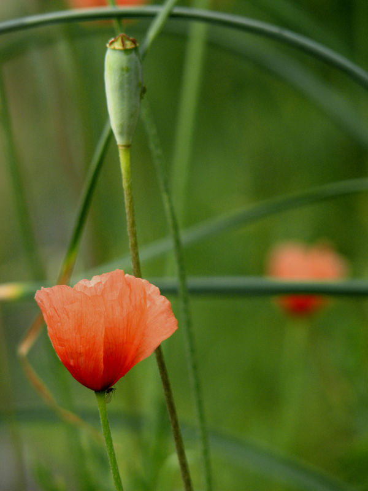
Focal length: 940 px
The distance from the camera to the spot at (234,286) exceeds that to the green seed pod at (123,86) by 6.1 cm.
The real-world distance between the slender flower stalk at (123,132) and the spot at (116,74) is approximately 1.1 cm.
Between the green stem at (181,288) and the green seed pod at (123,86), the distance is 4.1 cm.
